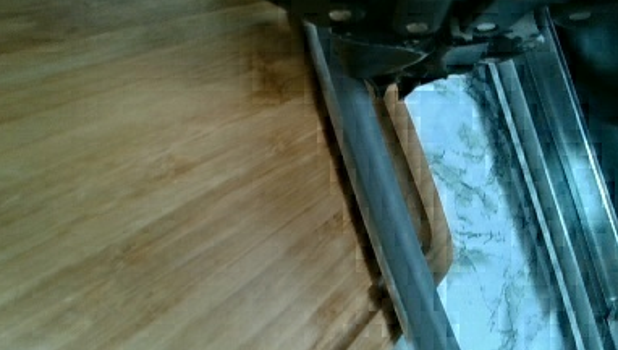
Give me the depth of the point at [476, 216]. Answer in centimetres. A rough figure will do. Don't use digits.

twenty-nine centimetres

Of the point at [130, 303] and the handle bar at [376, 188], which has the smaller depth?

the point at [130, 303]

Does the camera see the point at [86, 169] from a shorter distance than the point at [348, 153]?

yes

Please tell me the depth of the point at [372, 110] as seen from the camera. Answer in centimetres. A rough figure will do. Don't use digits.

eighteen centimetres

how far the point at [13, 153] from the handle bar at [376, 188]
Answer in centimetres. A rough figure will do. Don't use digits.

eleven centimetres

